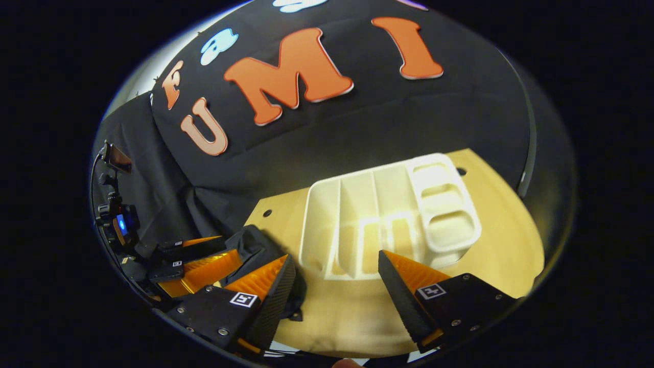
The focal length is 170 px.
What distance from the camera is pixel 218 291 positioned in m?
0.061

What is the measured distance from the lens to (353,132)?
0.519 m

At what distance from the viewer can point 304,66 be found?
33.8 centimetres

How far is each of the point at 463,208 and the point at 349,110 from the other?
0.431 metres

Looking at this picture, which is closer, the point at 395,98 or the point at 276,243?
the point at 395,98

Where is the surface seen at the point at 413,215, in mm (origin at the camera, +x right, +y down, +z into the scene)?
(243, 88, 414)

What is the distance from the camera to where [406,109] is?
416 mm

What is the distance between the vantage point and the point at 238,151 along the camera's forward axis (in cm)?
62.8

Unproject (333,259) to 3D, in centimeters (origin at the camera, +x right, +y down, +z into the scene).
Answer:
(1.5, 21.6, 40.5)

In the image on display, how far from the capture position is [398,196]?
0.412m

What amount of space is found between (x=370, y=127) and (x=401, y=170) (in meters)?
0.230

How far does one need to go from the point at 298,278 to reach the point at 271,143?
53.4 cm

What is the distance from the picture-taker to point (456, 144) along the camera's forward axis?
1.559 feet

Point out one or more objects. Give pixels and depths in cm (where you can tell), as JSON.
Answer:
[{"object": "bookshelf", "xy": [388, 215], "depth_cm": 45.3}, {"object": "schoolbag", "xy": [255, 245], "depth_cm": 49.6}, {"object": "table", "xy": [501, 245]}]

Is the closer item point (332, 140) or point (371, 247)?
point (371, 247)

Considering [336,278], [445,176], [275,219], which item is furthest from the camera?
[275,219]

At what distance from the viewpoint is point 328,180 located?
419mm

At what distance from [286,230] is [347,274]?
0.334 metres
